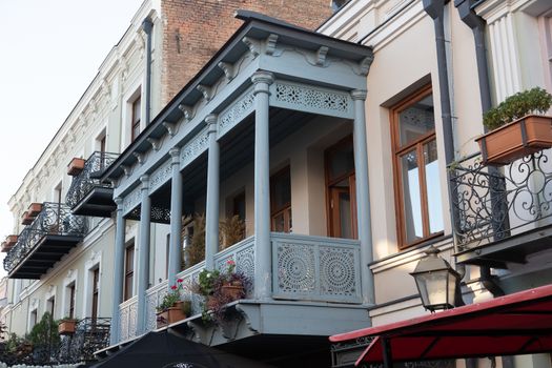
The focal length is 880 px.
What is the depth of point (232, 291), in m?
10.859
